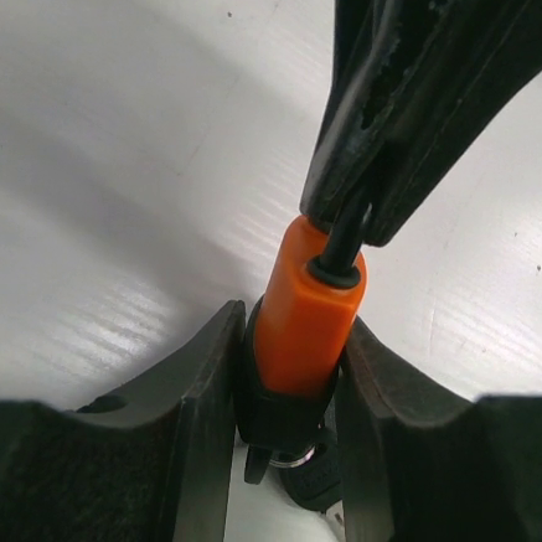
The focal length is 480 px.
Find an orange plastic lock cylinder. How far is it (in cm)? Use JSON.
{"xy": [308, 315], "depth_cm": 10.1}
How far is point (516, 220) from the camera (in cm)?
23.3
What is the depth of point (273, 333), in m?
0.105
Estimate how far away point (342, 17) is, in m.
0.081
